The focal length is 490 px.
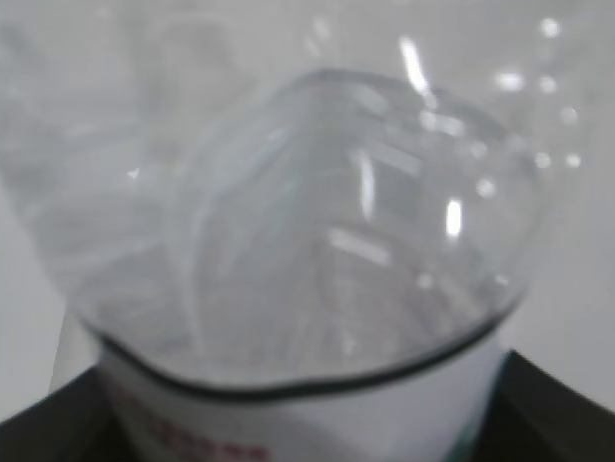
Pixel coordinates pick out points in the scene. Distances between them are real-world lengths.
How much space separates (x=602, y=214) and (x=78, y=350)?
0.444 metres

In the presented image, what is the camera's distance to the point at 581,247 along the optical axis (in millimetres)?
347

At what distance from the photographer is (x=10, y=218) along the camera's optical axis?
37.5 cm

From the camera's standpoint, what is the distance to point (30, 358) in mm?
410

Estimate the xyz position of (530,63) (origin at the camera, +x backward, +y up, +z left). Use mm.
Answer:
(-390, 134, -179)

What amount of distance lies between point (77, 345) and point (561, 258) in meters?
0.412

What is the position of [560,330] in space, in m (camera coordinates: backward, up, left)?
(-0.344, -0.069, -0.176)

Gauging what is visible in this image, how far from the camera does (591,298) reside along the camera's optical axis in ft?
1.112

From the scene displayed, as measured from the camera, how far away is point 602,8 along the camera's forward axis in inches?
14.95

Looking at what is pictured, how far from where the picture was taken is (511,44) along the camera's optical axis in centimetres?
39.4

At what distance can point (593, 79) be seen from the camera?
374 mm

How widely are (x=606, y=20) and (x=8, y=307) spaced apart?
51.3 cm

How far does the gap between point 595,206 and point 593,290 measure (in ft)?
0.192

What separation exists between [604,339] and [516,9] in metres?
0.263

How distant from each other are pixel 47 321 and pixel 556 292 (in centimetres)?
40.6

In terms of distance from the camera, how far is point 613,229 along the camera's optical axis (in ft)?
1.104

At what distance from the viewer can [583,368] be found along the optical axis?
13.29 inches

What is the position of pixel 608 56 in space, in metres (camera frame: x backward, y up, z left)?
(-0.372, 0.133, -0.230)
